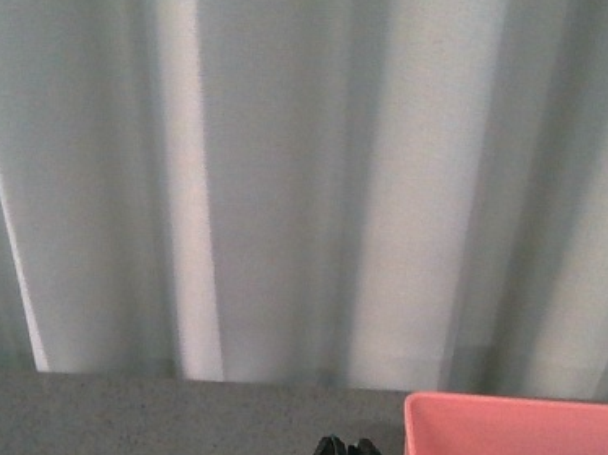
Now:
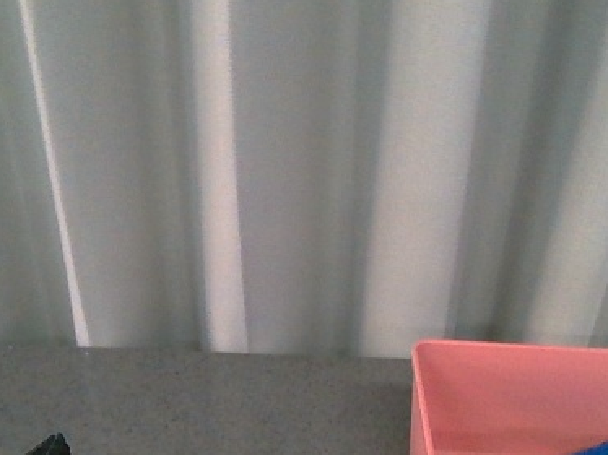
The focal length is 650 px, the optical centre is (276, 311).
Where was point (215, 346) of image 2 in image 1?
[187, 373]
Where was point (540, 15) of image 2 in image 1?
[563, 13]
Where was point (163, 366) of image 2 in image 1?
[128, 397]
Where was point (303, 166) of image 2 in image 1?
[285, 180]
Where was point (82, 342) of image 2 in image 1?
[40, 366]
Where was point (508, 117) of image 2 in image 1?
[520, 129]
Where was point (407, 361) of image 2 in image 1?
[399, 397]
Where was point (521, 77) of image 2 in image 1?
[537, 83]
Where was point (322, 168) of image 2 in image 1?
[308, 182]
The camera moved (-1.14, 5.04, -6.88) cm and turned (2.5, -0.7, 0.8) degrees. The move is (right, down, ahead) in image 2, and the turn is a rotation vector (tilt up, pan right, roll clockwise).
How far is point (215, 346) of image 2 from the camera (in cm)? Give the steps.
Same point in image 1: (187, 373)
Lens distortion: small
Corrected for the turn = (187, 373) rotated by (-2.5, 0.7, -0.8) degrees = (196, 403)
Disparity in y = 403 − 346 = 57 px
Pixels from centre = 403 − 311 = 92 px
Depth = (focal length × move down − pixels from centre × move ahead) ÷ disparity = (650 × 5.04 − 92 × (-6.88)) ÷ 57 = (3276 − (-632.96)) ÷ 57 = 3908.96 ÷ 57 = 68.6 cm
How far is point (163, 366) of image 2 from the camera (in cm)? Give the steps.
Same point in image 1: (128, 397)
Lens distortion: small
Corrected for the turn = (128, 397) rotated by (-2.5, 0.7, -0.8) degrees = (137, 428)
Disparity in y = 428 − 366 = 62 px
Pixels from centre = 428 − 311 = 117 px
Depth = (focal length × move down − pixels from centre × move ahead) ÷ disparity = (650 × 5.04 − 117 × (-6.88)) ÷ 62 = (3276 − (-804.96)) ÷ 62 = 4080.96 ÷ 62 = 65.8 cm
